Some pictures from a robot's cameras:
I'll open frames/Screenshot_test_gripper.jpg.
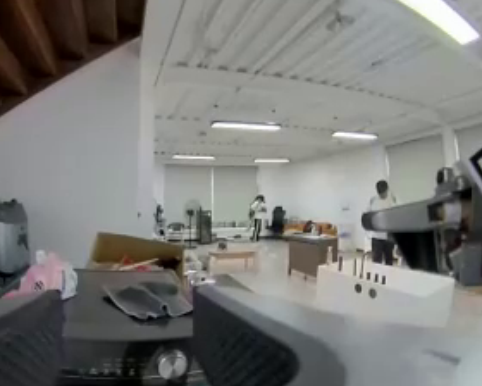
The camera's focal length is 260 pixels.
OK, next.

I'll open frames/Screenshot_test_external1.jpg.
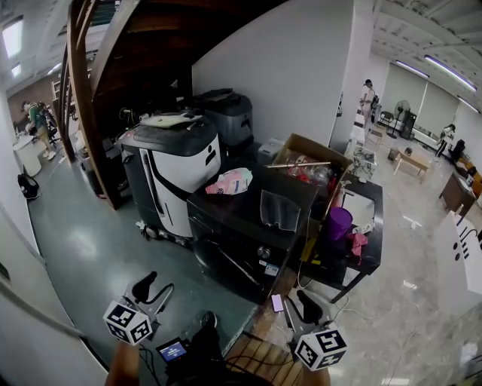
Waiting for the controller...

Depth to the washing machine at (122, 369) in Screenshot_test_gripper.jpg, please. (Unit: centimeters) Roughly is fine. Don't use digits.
forty-seven centimetres

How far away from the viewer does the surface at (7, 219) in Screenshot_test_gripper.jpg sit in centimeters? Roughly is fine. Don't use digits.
one hundred two centimetres

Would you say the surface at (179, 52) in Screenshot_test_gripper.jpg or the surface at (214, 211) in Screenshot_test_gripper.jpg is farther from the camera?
the surface at (214, 211) in Screenshot_test_gripper.jpg

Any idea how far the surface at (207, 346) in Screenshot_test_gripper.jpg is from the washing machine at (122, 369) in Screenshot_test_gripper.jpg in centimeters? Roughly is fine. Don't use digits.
fifty-four centimetres

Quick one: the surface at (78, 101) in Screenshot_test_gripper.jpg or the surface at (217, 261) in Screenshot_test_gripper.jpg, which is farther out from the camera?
the surface at (217, 261) in Screenshot_test_gripper.jpg

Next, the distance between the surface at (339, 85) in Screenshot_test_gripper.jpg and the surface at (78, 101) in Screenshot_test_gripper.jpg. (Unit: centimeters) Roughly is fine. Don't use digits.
three hundred twenty-five centimetres

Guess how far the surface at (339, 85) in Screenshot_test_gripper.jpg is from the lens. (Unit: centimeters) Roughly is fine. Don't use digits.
three hundred forty-eight centimetres

